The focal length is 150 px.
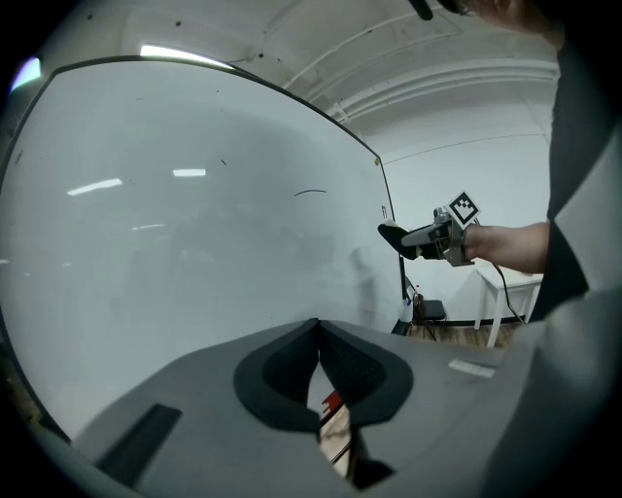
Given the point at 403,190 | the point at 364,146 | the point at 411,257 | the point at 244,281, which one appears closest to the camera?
the point at 244,281

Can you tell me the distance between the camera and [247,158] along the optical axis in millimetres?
213

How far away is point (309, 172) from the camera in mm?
313

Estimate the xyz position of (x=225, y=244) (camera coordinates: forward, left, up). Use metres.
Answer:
(0.185, 0.119, 0.004)

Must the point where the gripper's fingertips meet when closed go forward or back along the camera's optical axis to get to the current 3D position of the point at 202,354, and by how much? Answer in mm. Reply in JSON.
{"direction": "back", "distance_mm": 54}

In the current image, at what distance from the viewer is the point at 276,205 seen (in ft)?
0.814

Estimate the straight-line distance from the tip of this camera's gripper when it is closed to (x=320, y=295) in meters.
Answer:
0.195

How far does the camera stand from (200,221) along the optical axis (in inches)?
6.44

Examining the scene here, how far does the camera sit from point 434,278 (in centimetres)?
140.3

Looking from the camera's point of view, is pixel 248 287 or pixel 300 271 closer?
pixel 248 287

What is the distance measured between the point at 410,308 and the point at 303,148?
83.6 cm

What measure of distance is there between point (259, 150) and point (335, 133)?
0.334 metres

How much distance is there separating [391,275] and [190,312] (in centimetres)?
70.4

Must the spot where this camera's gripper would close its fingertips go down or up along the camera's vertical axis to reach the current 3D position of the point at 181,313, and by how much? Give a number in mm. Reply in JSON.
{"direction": "down", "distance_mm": 27}

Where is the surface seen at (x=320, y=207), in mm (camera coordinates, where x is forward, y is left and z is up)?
(326, -17, 91)

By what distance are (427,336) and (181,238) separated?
2.124 m

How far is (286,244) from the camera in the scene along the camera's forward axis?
0.255m

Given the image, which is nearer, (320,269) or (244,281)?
(244,281)

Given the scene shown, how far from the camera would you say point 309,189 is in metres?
0.308

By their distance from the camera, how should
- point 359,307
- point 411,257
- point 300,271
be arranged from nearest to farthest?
point 300,271
point 411,257
point 359,307

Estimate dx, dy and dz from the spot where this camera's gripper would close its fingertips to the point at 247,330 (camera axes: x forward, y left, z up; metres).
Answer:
(0.080, 0.104, -0.068)

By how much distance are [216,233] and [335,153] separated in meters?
0.407

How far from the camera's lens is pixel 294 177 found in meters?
0.282

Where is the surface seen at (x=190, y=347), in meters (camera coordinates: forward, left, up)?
(0.134, 0.156, -0.128)

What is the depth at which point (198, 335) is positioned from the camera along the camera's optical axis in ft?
0.474

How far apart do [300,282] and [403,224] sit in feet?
5.975
